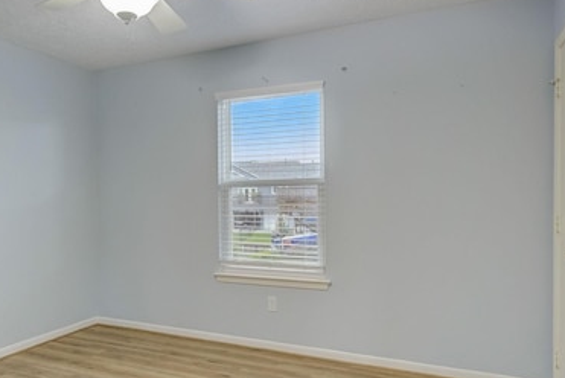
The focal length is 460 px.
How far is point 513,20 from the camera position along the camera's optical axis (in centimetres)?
317

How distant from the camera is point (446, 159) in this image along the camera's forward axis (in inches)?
130

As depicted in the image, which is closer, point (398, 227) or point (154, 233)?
point (398, 227)

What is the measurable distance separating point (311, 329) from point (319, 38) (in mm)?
2256

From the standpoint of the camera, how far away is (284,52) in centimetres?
373

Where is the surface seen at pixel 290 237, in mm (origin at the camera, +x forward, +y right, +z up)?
(3743, 47, -393)

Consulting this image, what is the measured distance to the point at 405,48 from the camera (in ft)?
11.2

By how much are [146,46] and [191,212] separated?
1.47 m

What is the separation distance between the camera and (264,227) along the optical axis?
3837mm

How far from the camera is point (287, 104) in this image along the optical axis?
377cm

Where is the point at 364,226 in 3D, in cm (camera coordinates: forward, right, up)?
(348, 59, -28)

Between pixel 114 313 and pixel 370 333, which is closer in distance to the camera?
pixel 370 333

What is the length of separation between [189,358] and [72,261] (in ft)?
5.09

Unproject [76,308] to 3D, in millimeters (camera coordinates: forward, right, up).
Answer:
(4133, -1973, -1148)

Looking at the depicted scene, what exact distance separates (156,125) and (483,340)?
312 cm

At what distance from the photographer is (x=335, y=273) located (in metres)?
3.55

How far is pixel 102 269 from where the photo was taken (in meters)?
4.39

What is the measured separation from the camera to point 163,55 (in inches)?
160

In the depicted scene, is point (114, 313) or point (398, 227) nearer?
point (398, 227)

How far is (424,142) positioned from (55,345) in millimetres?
3388

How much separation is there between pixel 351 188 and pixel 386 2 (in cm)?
128
